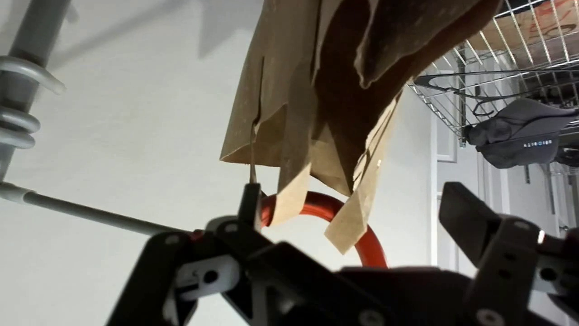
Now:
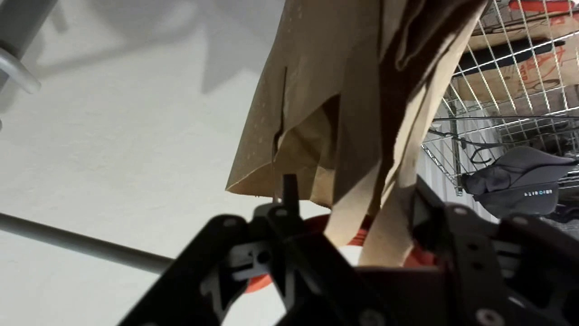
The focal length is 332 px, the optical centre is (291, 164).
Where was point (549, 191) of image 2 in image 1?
[548, 141]
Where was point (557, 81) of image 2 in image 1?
[572, 26]
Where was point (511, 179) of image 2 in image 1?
[511, 131]
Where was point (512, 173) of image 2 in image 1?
[513, 125]
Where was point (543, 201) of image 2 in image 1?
[541, 151]
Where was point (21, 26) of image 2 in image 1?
[40, 35]
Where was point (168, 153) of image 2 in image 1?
[177, 124]
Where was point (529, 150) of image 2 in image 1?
[529, 102]
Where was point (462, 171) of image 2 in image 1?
[465, 123]
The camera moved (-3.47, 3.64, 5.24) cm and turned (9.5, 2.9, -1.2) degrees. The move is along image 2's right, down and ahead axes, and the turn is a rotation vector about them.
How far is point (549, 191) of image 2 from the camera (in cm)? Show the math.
Match in image 1: (548, 141)
Lens distortion: small
Without the rotation = (548, 141) rotated by (-9.5, -2.9, 1.2) degrees = (523, 201)
Shift in x = 523 - 549 = -26 px
Pixels from centre = 523 - 291 = 232 px
Depth = (focal length * move right - pixels from centre * move ahead) / shift = (332 * (-3.47) - 232 * 5.24) / (-26) = (-1152.04 - 1215.68) / (-26) = -2367.72 / (-26) = 91.1 cm
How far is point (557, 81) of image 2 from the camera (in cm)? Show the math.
Match in image 1: (572, 26)
Lens distortion: small
Without the rotation = (572, 26) rotated by (-9.5, -2.9, 1.2) degrees = (534, 96)
Shift in x = 534 - 557 = -23 px
Pixels from centre = 534 - 291 = 243 px
Depth = (focal length * move right - pixels from centre * move ahead) / shift = (332 * (-3.47) - 243 * 5.24) / (-23) = (-1152.04 - 1273.32) / (-23) = -2425.36 / (-23) = 105.5 cm
